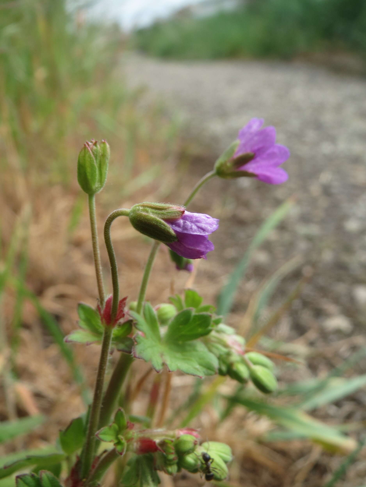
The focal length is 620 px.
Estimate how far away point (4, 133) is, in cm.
17.0
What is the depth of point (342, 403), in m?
0.151
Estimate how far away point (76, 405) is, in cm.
13.7
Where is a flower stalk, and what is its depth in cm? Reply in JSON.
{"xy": [95, 248], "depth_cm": 7.8}
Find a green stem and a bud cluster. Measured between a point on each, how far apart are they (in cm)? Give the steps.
Green stem: pixel (95, 403), depth ≈ 7.8 cm
Bud cluster: pixel (240, 359), depth ≈ 8.6 cm
Offset in the image plane ≈ 1.9 cm
Depth offset = 8.6 - 7.8 = 0.8 cm
Distance = √(offset in the image plane² + depth offset²) = √(1.9² + 0.8²) = 2.1 cm
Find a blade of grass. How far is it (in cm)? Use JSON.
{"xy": [246, 259], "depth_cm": 14.3}
